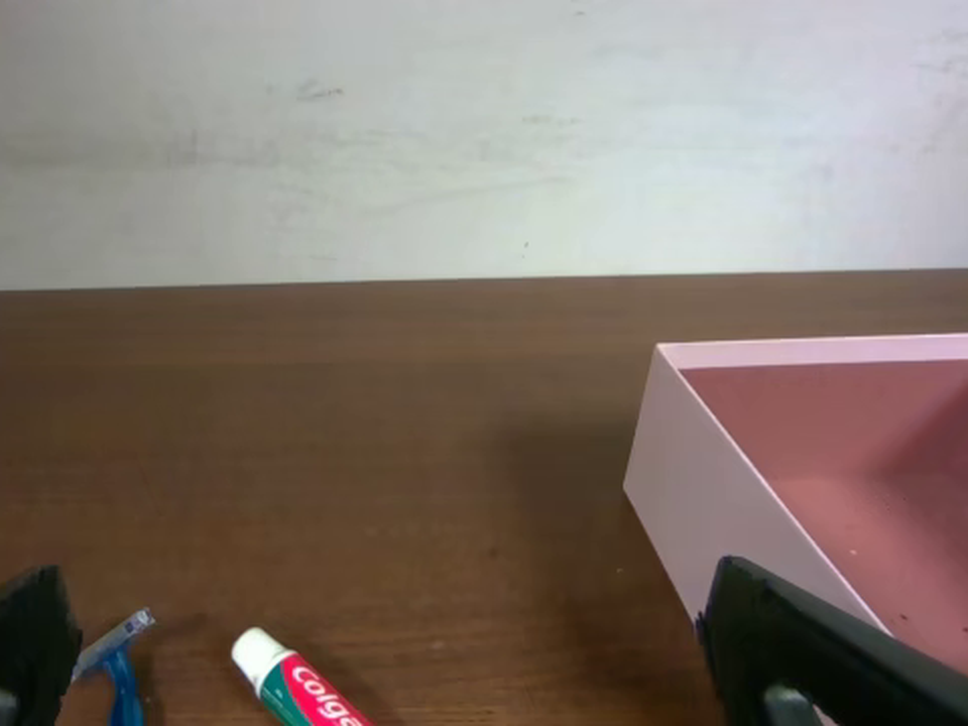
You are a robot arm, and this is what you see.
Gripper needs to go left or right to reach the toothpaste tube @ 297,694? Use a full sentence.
Measured against the claw, the toothpaste tube @ 297,694 lies left.
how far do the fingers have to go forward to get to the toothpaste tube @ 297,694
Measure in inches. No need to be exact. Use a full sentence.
The forward distance from the fingertips along the approach axis to the toothpaste tube @ 297,694 is 4 inches.
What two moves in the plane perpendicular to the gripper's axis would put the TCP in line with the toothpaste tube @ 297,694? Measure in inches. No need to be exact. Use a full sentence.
In the gripper's frame, pointing the fingers straight at the toothpaste tube @ 297,694 calls for a shift of 1 inch to the left and 6 inches down.
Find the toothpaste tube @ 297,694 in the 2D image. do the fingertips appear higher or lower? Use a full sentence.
The fingertips are higher in the 2D image.
